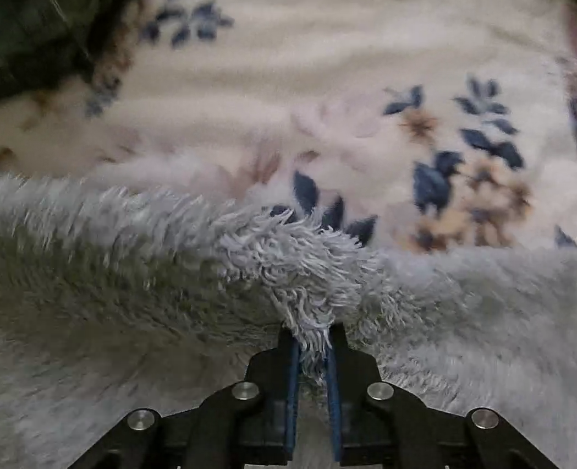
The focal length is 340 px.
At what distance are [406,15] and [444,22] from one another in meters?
0.04

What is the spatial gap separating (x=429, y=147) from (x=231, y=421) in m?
0.20

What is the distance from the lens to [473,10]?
0.749ft

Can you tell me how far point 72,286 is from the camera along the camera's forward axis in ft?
0.41

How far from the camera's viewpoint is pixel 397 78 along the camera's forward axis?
0.21 metres

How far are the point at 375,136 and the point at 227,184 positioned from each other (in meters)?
0.10

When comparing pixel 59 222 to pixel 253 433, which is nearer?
pixel 253 433

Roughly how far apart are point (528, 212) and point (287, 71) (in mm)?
197

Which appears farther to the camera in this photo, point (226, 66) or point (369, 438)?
point (226, 66)

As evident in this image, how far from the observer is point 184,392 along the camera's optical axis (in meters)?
0.14

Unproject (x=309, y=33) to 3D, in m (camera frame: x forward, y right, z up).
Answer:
(0.210, 0.013, 0.142)

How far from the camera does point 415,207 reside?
19.5cm

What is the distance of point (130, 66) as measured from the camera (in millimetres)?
199

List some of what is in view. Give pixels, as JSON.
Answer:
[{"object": "pants", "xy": [94, 282]}]

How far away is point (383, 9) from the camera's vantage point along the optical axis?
219mm

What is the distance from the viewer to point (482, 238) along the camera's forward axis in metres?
0.19

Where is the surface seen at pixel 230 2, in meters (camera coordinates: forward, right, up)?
(0.211, -0.047, 0.176)

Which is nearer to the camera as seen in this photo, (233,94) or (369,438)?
(369,438)
